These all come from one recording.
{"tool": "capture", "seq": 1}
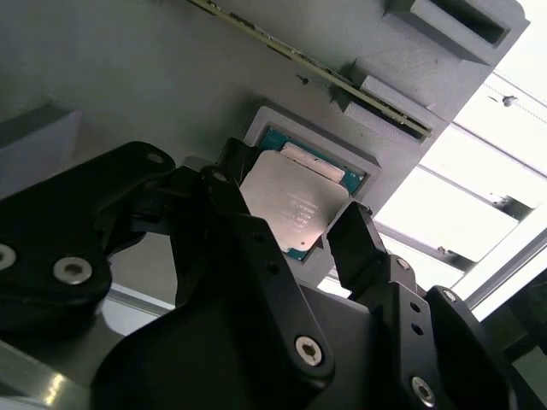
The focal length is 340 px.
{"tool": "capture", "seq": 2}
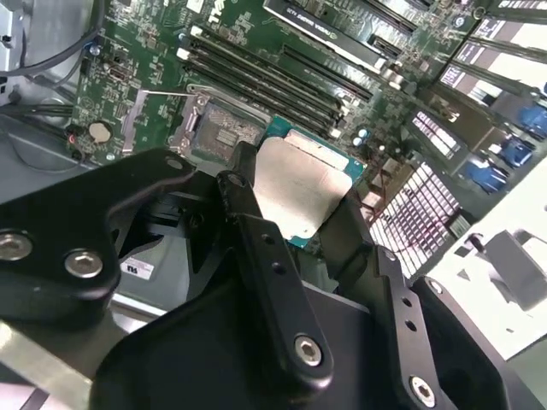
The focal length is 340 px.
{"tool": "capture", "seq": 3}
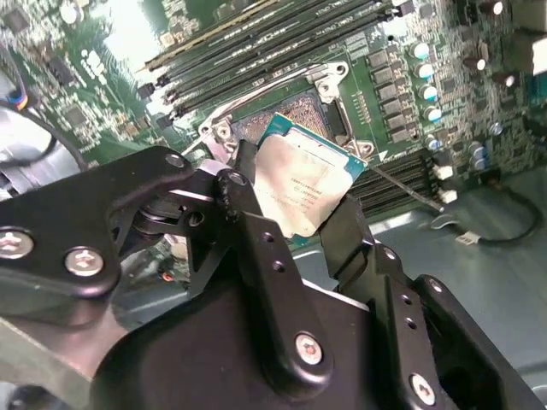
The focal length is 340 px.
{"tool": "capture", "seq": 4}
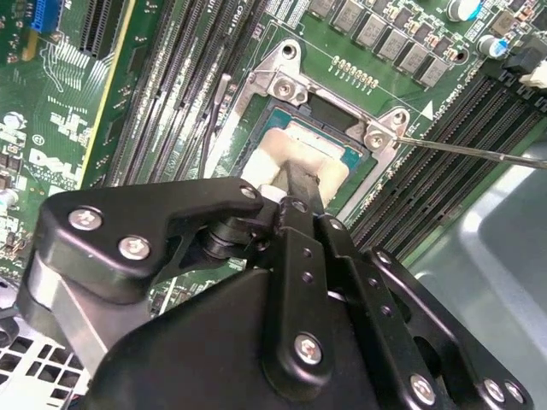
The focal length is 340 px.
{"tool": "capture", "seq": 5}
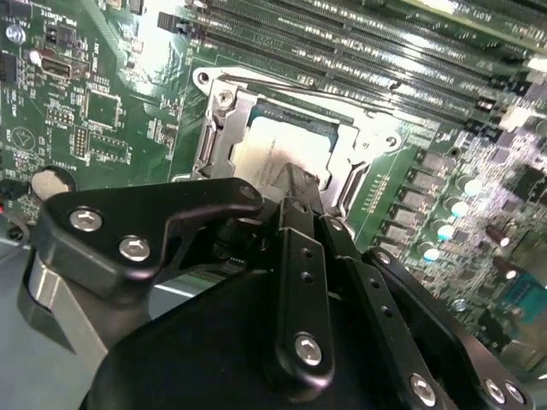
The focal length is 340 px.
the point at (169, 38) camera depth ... 15.3 centimetres.
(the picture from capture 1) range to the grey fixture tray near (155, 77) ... 13.7 centimetres.
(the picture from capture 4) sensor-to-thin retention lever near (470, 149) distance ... 11.4 centimetres.
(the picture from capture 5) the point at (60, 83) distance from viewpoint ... 16.5 centimetres.
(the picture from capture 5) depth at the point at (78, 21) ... 15.3 centimetres.
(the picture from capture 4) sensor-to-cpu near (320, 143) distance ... 15.0 centimetres.
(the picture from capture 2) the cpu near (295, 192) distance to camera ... 15.2 centimetres.
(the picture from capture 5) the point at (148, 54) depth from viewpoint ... 15.7 centimetres.
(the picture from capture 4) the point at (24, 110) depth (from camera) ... 14.8 centimetres.
